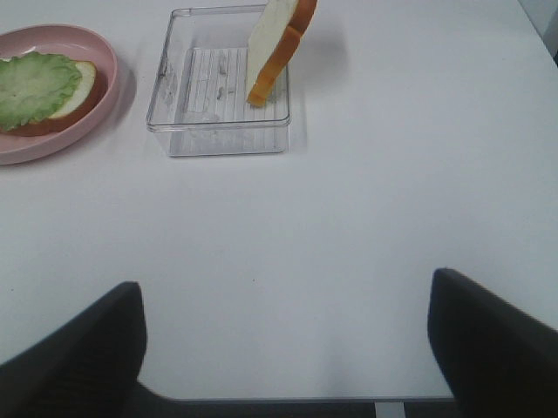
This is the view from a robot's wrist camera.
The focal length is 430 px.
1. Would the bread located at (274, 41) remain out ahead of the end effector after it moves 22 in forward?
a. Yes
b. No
b.
